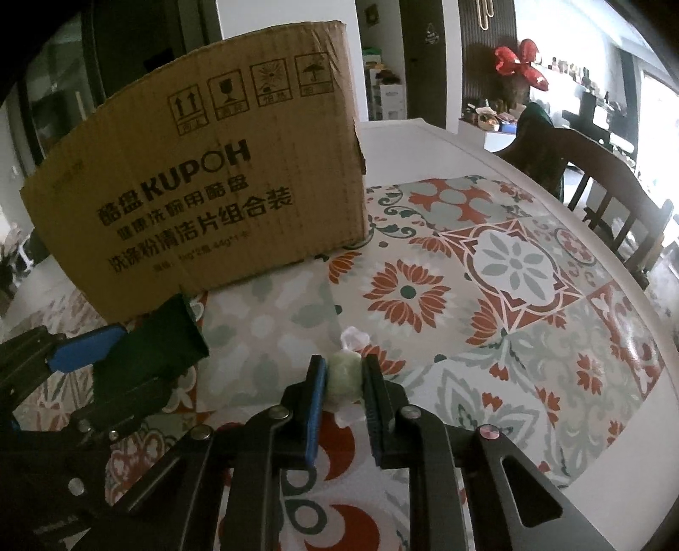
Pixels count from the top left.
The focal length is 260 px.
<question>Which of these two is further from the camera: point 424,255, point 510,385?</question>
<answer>point 424,255</answer>
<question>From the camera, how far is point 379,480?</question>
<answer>3.6 inches</answer>
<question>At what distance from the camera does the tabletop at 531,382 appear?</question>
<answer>4.3 inches</answer>
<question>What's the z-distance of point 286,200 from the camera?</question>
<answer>5.6 inches</answer>
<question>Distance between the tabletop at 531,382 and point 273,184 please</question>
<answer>7.1 inches</answer>
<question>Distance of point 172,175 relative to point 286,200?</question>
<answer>2.7 inches</answer>
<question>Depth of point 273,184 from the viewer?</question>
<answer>5.3 inches</answer>
